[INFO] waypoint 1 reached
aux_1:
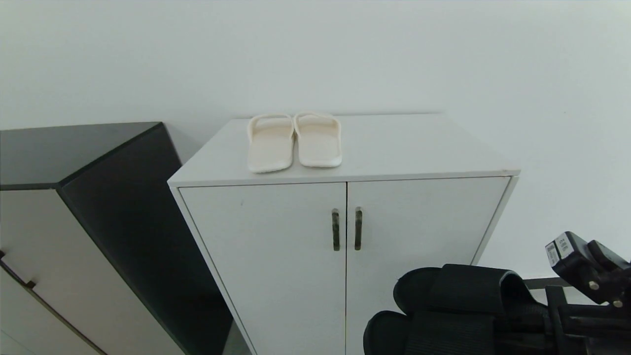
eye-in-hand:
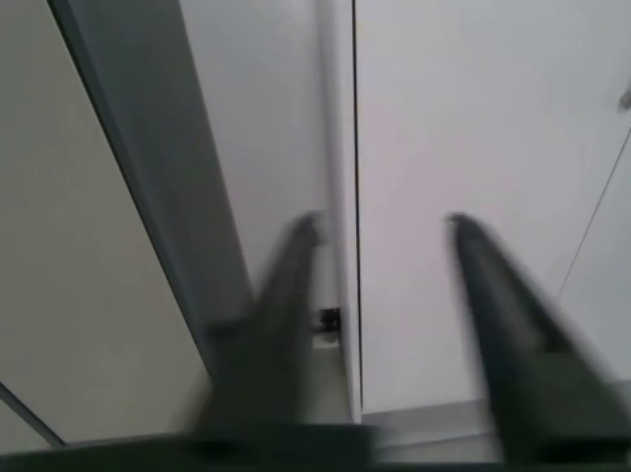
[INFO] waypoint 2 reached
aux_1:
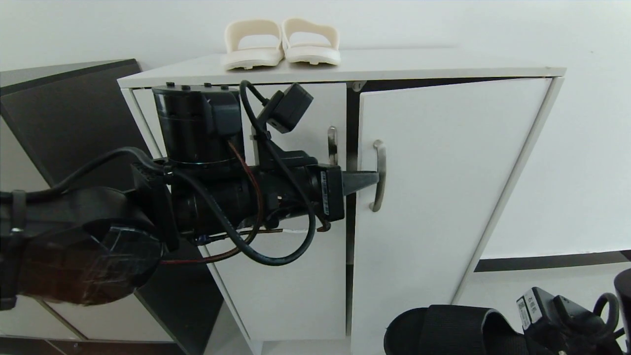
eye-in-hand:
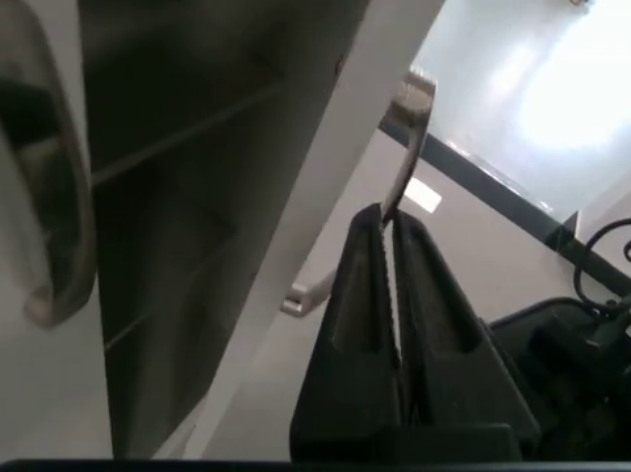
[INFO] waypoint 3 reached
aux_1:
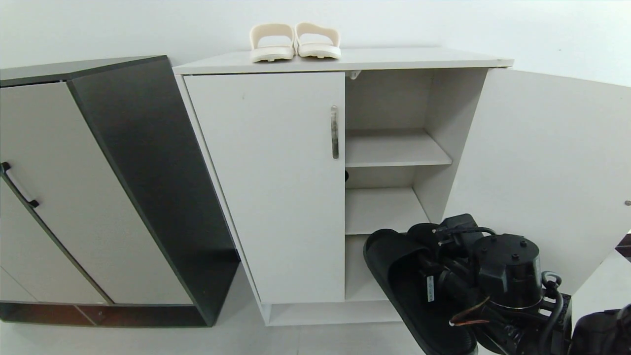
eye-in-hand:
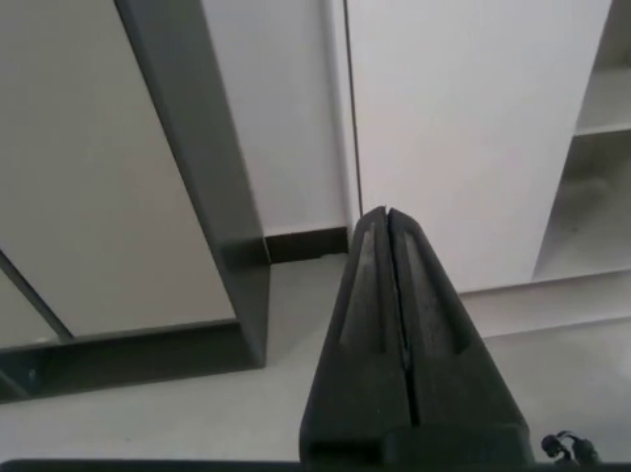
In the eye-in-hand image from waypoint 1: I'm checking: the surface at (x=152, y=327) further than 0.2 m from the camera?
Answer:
Yes
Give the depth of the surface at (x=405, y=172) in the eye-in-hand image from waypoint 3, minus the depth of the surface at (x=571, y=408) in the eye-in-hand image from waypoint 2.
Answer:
0.209 m
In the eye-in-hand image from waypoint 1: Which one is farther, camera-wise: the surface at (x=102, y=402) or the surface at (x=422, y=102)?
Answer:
The surface at (x=102, y=402)
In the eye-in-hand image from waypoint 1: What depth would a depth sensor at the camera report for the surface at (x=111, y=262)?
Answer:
0.396 m
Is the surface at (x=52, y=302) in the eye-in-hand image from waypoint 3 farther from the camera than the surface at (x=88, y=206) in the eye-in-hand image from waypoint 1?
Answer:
Yes
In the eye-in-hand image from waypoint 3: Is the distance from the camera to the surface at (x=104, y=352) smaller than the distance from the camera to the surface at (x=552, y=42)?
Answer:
No
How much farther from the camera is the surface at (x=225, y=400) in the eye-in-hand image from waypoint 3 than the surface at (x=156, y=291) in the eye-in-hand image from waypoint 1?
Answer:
0.236 m
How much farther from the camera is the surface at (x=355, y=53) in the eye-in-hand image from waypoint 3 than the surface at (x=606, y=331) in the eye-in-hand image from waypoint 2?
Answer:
0.116 m
